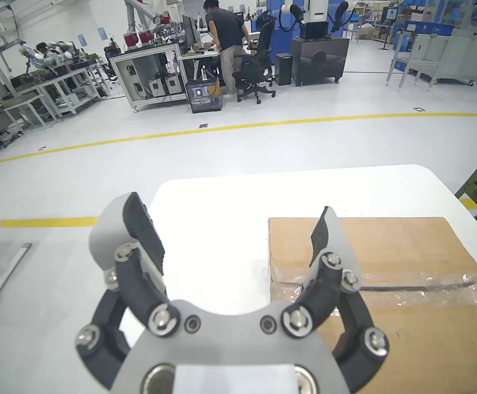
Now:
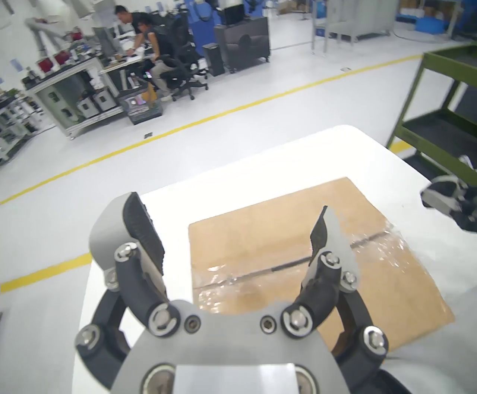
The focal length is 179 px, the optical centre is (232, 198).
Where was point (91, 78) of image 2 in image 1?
[167, 61]
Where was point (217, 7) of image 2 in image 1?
[301, 20]
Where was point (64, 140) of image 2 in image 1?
[128, 111]
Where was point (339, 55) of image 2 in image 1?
[415, 93]
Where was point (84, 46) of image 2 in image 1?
[169, 31]
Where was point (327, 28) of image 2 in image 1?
[408, 63]
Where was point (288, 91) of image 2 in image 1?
[353, 116]
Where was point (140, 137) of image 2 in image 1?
[195, 125]
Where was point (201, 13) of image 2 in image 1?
[282, 23]
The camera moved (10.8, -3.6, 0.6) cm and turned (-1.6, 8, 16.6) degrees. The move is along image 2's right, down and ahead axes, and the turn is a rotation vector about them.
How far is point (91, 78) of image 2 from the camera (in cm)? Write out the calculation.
In image 1: (167, 61)
Lens distortion: too large to triangulate
Estimated depth ~ 285.5 cm
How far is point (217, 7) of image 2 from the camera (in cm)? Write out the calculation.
In image 1: (301, 20)
Lens distortion: too large to triangulate
Estimated depth ~ 268.6 cm
